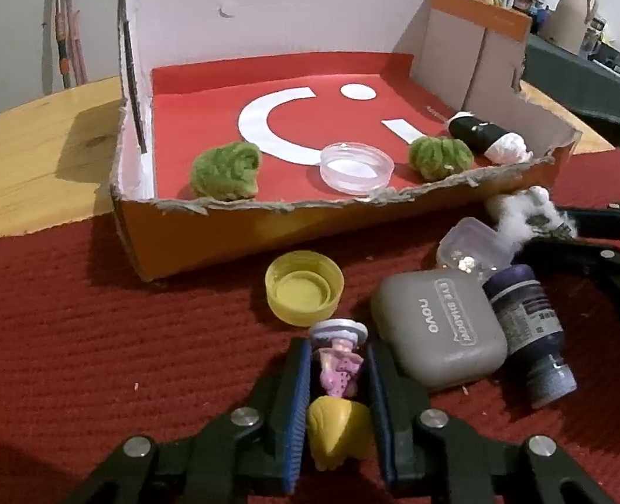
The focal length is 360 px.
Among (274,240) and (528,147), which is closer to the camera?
(274,240)

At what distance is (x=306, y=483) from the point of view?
99 millimetres

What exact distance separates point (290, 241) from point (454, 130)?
164 millimetres

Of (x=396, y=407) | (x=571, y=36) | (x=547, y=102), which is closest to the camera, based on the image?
(x=396, y=407)

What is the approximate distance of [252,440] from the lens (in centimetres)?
7.6

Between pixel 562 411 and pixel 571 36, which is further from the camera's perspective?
pixel 571 36

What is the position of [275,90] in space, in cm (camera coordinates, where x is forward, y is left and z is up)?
(29.4, 3.2, 14.2)

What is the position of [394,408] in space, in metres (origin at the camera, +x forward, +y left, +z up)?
(0.082, -0.021, -0.039)

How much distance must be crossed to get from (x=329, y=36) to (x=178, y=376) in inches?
12.07

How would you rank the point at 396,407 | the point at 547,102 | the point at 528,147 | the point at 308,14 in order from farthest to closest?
the point at 547,102 → the point at 308,14 → the point at 528,147 → the point at 396,407

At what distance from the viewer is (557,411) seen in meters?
0.115

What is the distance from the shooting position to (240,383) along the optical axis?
0.123 meters

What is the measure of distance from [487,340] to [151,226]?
0.131 m

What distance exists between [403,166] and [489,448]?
0.597 ft

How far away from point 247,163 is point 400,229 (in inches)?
3.33

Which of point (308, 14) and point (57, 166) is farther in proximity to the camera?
point (308, 14)

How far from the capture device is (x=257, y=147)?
0.168 m

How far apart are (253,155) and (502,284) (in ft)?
0.415

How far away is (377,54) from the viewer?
1.047 ft

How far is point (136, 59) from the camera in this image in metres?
0.218

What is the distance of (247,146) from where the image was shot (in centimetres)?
16.6

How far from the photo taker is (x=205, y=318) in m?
0.140

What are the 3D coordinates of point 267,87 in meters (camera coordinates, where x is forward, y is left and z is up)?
(0.296, 0.040, 0.146)
